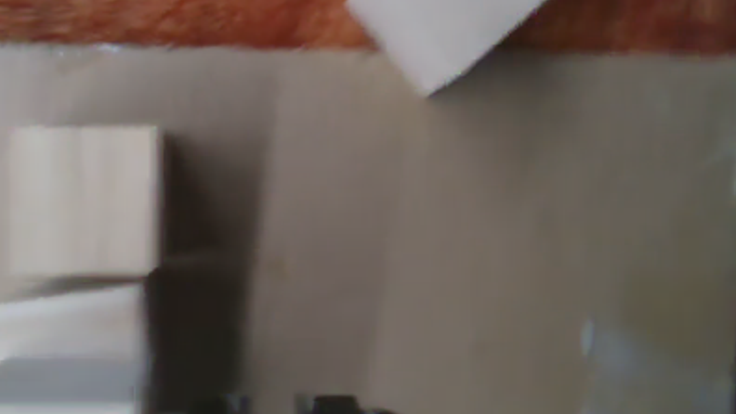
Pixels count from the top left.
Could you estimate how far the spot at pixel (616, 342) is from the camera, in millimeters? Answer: 448 mm
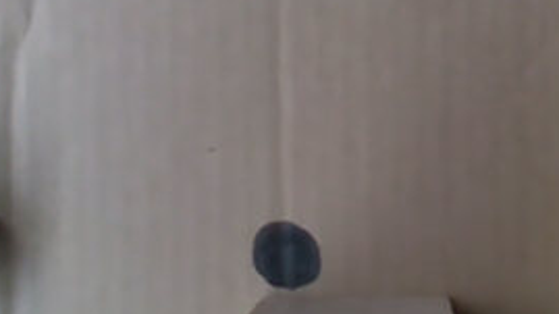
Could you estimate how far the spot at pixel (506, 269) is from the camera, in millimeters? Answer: 293 mm
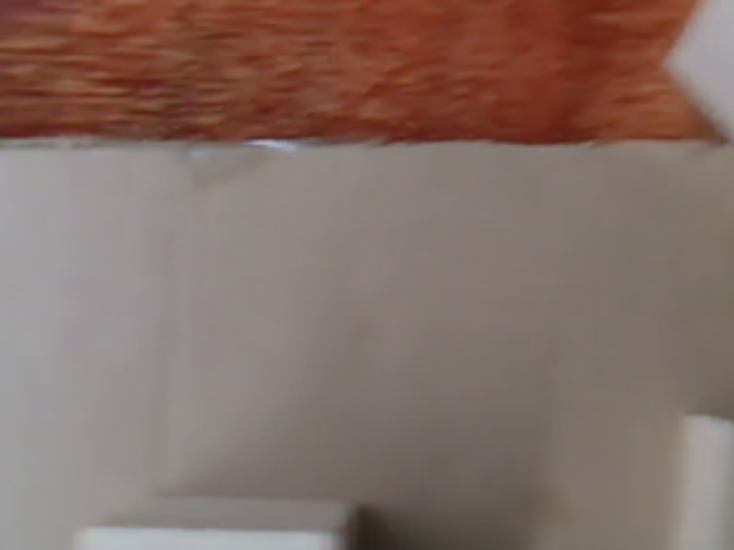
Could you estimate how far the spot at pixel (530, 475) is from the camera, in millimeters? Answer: 340 mm
